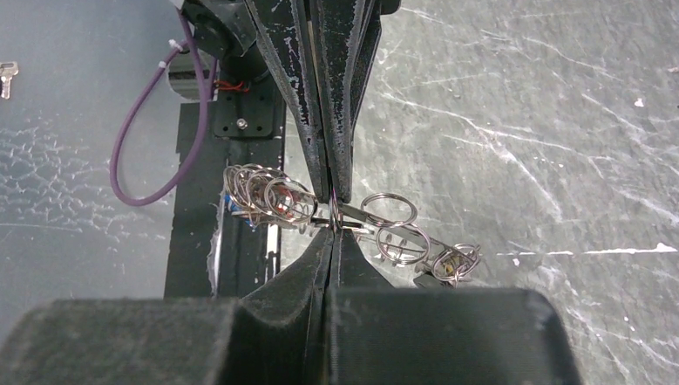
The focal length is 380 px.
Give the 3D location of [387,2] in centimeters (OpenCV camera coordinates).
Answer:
(1.9, -7.7, 15.1)

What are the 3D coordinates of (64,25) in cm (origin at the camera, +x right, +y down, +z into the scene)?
(-36.6, -22.2, 51.0)

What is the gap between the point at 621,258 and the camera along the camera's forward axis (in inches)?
15.59

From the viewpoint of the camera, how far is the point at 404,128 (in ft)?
1.475

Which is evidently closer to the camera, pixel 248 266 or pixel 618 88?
pixel 248 266

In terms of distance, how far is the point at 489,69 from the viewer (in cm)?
46.8

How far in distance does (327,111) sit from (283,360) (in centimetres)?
8.0

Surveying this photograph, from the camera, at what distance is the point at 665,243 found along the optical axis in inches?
15.69

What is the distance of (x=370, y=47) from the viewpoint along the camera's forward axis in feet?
0.503

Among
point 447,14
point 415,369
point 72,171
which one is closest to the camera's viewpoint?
point 415,369

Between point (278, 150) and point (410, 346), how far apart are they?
42.8 centimetres

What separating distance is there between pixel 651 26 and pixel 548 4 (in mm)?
134

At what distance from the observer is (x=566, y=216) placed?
0.412 meters

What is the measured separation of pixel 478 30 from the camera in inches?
19.09

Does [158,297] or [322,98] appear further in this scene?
[158,297]

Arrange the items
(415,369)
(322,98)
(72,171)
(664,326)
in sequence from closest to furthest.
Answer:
(415,369)
(322,98)
(664,326)
(72,171)

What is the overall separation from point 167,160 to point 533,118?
1.435 feet

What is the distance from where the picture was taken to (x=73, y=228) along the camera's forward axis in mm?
430

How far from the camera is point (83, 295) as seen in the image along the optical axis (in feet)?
1.341

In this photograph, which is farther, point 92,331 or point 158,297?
point 158,297

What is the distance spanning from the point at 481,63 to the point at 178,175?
38.5 centimetres

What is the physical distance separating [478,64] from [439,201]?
19.0 cm

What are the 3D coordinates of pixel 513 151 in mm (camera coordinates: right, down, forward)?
(205, -48, 435)
